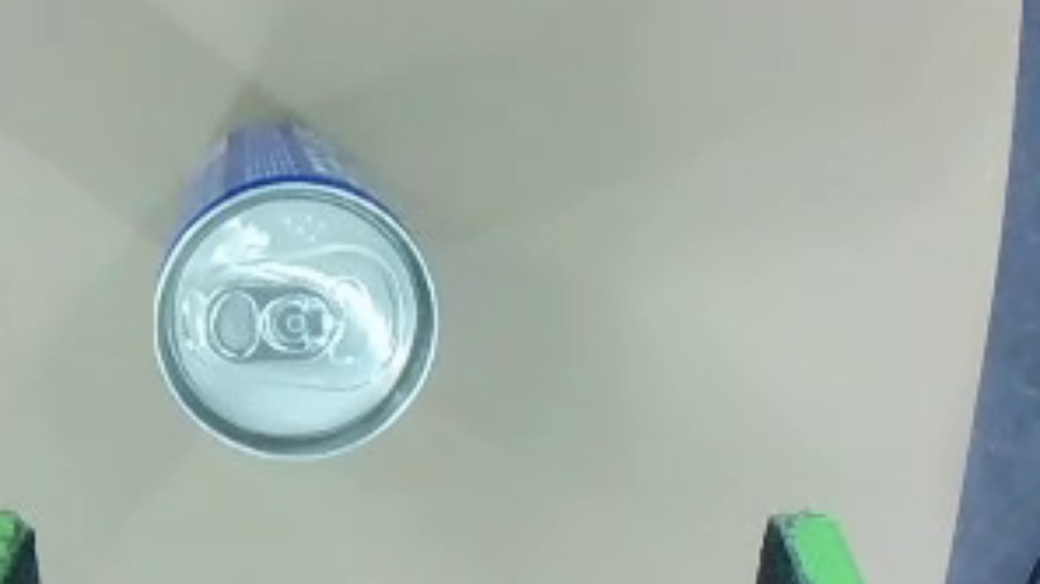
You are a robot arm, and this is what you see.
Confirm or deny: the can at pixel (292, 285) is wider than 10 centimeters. No.
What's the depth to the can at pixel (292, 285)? 9.2 inches.
